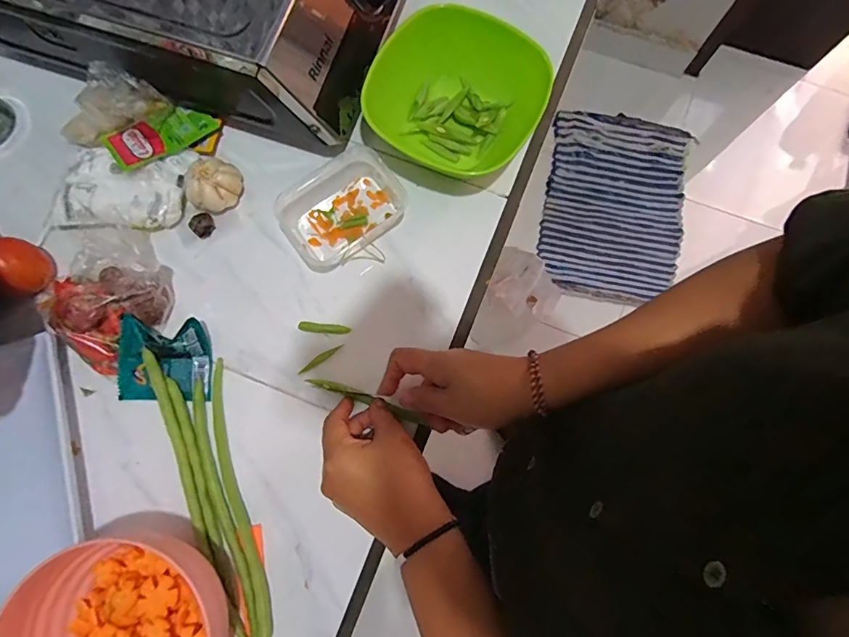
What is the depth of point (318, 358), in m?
0.409
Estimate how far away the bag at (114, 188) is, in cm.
43.1
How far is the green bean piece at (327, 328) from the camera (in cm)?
41.5
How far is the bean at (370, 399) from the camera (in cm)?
39.7
